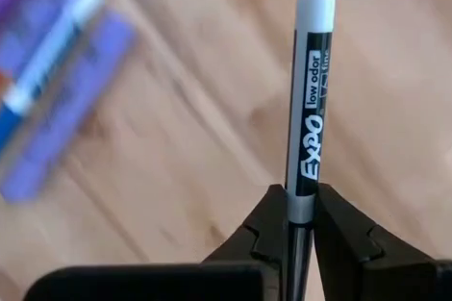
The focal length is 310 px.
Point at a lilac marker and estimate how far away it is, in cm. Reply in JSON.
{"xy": [91, 71], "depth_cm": 16.9}
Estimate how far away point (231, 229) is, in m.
0.19
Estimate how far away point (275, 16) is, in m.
0.18
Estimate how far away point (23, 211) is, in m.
0.19
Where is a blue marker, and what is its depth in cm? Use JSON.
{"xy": [86, 0], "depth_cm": 17.3}
